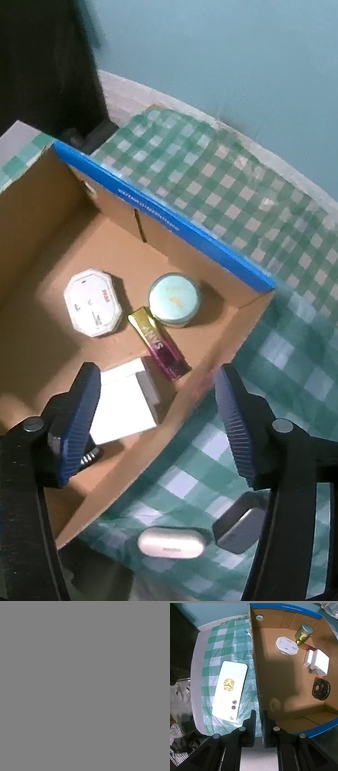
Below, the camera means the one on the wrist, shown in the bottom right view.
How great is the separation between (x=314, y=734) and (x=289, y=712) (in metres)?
0.11

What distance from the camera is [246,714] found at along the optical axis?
0.22m

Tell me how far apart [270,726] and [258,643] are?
0.23m

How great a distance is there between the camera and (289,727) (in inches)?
6.28

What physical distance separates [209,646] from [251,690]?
21.1 cm

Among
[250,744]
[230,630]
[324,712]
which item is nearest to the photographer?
[250,744]

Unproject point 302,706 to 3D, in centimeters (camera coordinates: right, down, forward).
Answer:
(14.0, 5.6, 21.1)

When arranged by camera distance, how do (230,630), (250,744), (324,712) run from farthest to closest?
(230,630), (324,712), (250,744)

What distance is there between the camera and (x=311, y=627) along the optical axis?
0.537 feet

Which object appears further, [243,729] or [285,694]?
[285,694]

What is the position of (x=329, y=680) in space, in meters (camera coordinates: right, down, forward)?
(0.226, -0.022, 0.178)

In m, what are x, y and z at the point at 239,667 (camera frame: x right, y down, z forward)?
(-0.040, -0.054, 0.224)

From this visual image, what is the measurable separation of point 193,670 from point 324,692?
1.309 ft

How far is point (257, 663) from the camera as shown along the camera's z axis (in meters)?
0.22

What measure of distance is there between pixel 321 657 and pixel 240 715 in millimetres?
274

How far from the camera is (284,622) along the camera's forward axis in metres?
0.20

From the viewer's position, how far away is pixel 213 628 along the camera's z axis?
24.3 centimetres

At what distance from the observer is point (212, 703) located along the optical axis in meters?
0.22

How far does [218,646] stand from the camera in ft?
0.77

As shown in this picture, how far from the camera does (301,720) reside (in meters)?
0.19

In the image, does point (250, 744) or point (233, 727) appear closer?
point (250, 744)

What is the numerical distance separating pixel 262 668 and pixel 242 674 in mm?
55

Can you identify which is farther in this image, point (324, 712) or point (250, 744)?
point (324, 712)
